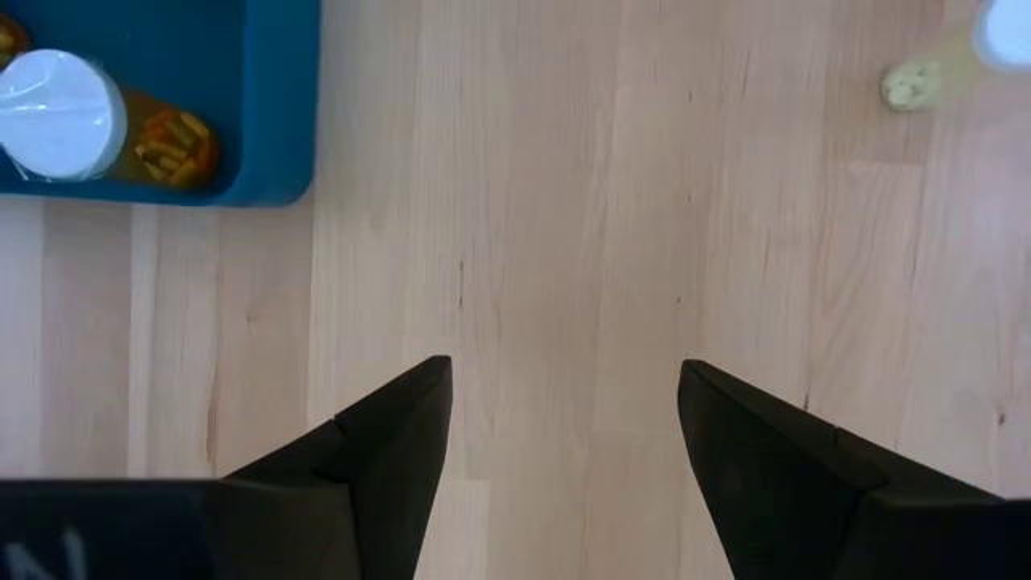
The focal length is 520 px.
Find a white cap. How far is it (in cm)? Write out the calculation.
Pixel: (62, 107)
Endpoints: (63, 52), (63, 179)
Span in pixels = 179 - 52 = 127 px
Actual span ≈ 4.5 cm
Distance = focal length · actual span / span in pixels = 520 · 4.5 / 127 = 18.4 cm
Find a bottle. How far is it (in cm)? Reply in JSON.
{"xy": [986, 49], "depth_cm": 17.7}
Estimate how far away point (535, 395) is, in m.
0.251
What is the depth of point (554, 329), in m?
0.249
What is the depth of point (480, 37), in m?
0.245
